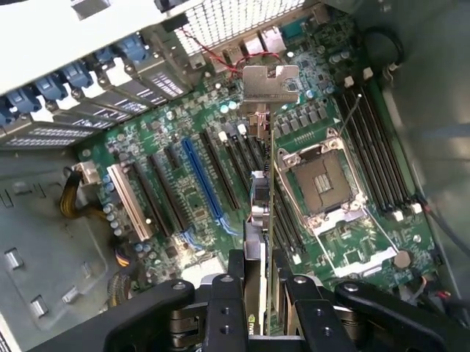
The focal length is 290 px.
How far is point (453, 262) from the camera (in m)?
0.295
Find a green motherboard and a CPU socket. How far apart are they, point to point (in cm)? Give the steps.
Green motherboard: pixel (325, 51), depth: about 29.3 cm
CPU socket: pixel (319, 176), depth: about 30.6 cm
Offset in the image plane: about 12.7 cm
Depth offset = 30.6 - 29.3 = 1.3 cm
Total distance = sqrt(offset in the image plane^2 + depth offset^2) = sqrt(12.7^2 + 1.3^2) = 12.8 cm
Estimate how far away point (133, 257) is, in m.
0.308
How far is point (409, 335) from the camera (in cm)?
8.2
